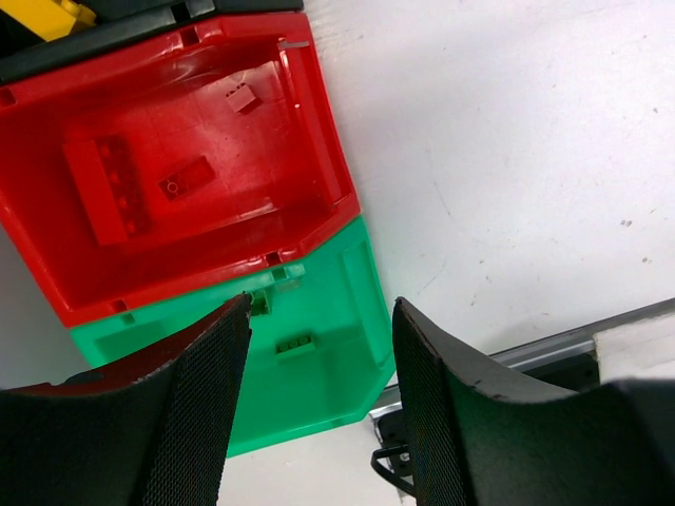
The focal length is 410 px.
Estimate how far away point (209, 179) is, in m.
0.278
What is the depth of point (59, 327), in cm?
29.9
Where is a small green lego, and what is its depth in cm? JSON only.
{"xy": [293, 344], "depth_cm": 32.7}
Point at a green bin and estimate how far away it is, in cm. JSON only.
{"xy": [364, 279], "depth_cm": 27.5}
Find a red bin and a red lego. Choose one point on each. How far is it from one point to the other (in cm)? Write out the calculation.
Red bin: pixel (322, 132), depth ≈ 23.9 cm
Red lego: pixel (185, 179), depth ≈ 27.6 cm
Difference in the image plane ≈ 9.5 cm
Depth difference = 27.6 - 23.9 = 3.7 cm
Total distance = √(difference in the image plane² + depth difference²) = √(9.5² + 3.7²) = 10.2 cm
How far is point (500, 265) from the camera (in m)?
0.325
